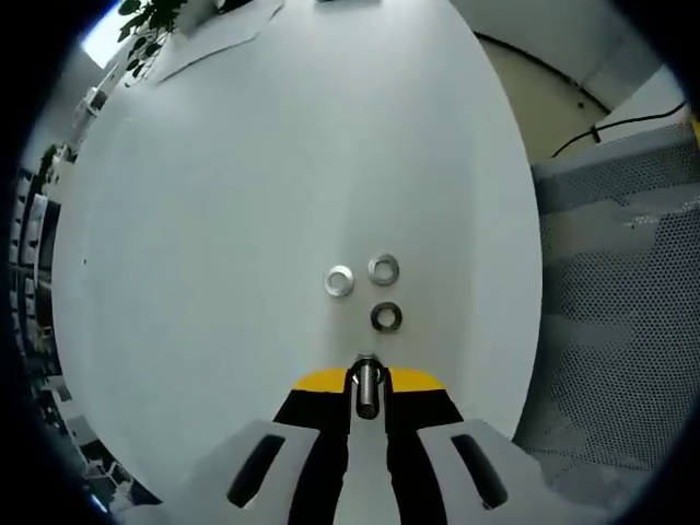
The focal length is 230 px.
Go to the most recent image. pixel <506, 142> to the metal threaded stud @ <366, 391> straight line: 214mm.
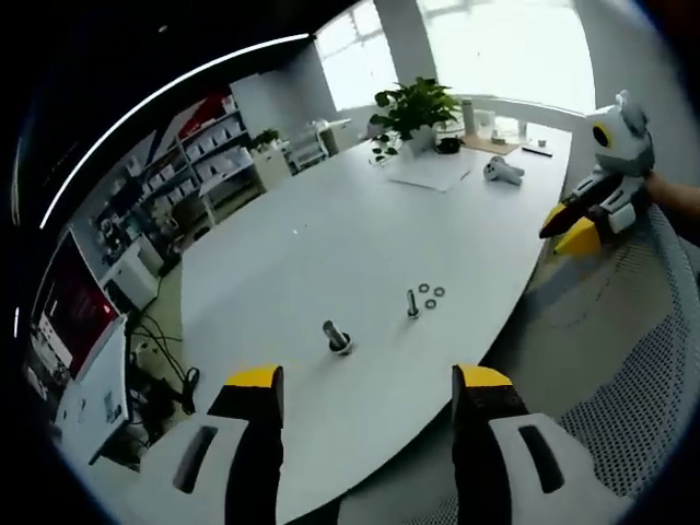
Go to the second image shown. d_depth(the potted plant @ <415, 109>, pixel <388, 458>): 606mm.
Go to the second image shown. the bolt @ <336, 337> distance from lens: 320mm.
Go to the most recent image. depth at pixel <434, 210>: 567mm.
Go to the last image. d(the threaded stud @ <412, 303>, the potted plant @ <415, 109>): 882mm.
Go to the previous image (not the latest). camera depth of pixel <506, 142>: 153mm.
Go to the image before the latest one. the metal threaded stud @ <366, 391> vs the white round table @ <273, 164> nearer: The metal threaded stud.
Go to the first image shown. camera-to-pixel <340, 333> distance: 140mm.
